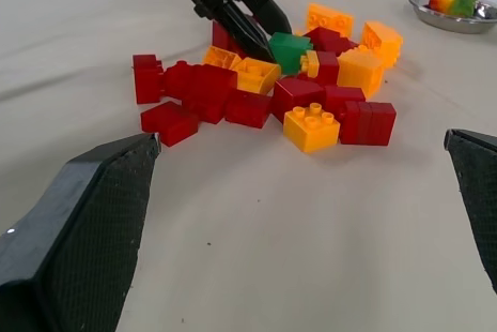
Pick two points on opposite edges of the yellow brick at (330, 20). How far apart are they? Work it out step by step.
Real size ≈ 5.6 cm
Opposite edges: (306, 16), (352, 24)
Apparent size = sqrt((352 - 306)^2 + (24 - 16)^2) = 47 px
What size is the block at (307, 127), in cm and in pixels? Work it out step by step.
Real size ≈ 4.2 cm
Opposite edges: (284, 135), (335, 119)
Apparent size = sqrt((335 - 284)^2 + (135 - 119)^2) = 53 px
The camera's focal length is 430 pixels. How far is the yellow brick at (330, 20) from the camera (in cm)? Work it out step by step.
Depth = focal length * real size / apparent size = 430 * 5.6 / 47 = 51.2 cm
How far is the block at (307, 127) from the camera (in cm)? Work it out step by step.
Depth = focal length * real size / apparent size = 430 * 4.2 / 53 = 34.1 cm
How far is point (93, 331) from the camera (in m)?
0.07
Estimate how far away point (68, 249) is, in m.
0.06
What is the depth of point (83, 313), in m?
0.06
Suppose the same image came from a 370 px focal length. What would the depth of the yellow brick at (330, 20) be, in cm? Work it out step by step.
Depth = focal length * real size / apparent size = 370 * 5.6 / 47 = 44.1 cm
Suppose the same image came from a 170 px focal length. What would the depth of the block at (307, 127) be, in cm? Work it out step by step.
Depth = focal length * real size / apparent size = 170 * 4.2 / 53 = 13.5 cm
